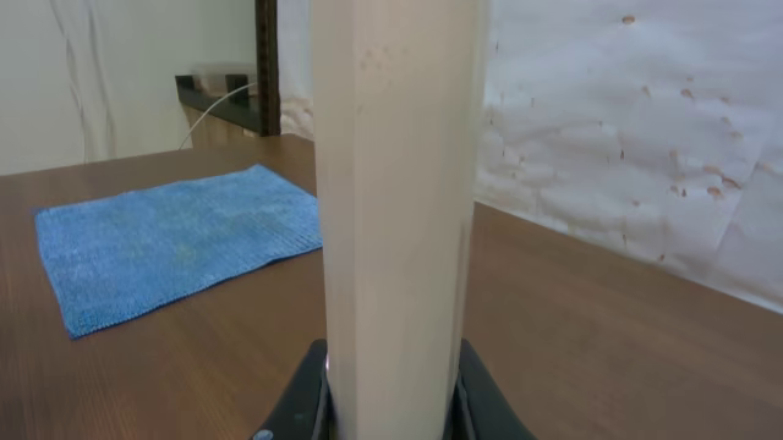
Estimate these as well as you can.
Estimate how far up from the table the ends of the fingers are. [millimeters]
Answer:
I'd estimate 156mm.
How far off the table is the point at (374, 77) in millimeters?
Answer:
Its height is 221mm.
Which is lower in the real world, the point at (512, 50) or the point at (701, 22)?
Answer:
The point at (512, 50) is lower.
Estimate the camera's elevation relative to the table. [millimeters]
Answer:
The camera is at 227mm.
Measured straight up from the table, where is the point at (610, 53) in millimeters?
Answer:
It's 210mm up.
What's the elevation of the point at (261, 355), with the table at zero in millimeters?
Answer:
Its height is 0mm.
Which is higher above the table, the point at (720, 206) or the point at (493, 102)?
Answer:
The point at (493, 102) is higher.
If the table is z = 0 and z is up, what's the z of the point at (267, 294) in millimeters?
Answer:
It's 0mm up.
